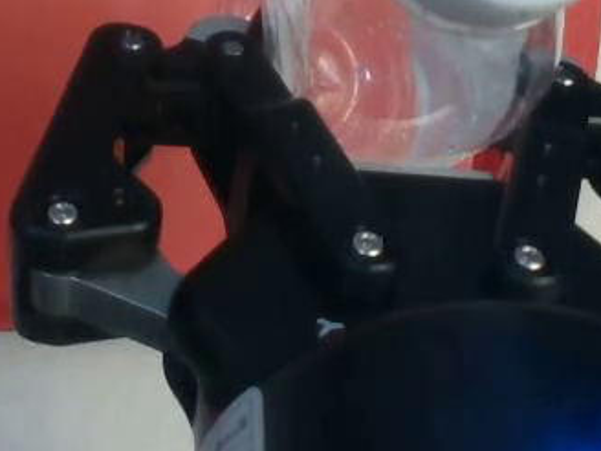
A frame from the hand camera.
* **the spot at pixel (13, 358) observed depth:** 43.8 centimetres
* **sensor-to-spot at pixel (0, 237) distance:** 43.0 centimetres
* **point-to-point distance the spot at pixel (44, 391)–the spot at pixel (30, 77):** 12.5 centimetres
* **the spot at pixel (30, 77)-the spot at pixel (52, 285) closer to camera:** the spot at pixel (52, 285)
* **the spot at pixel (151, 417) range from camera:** 46.0 centimetres
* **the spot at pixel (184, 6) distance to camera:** 44.3 centimetres
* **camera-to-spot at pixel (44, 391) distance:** 44.4 centimetres
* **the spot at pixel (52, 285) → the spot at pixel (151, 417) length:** 31.4 centimetres
